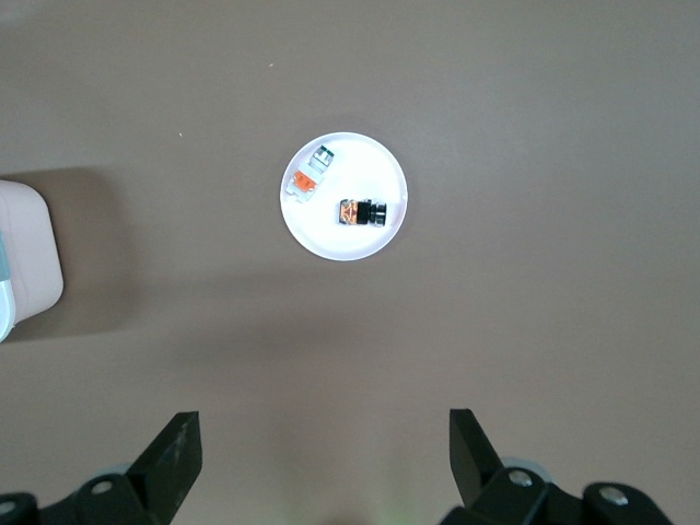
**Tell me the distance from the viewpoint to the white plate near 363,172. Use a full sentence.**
Relative to the camera, the white plate near 363,172 sits at a depth of 62.5 centimetres.

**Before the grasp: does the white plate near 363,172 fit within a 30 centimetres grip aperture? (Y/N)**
Y

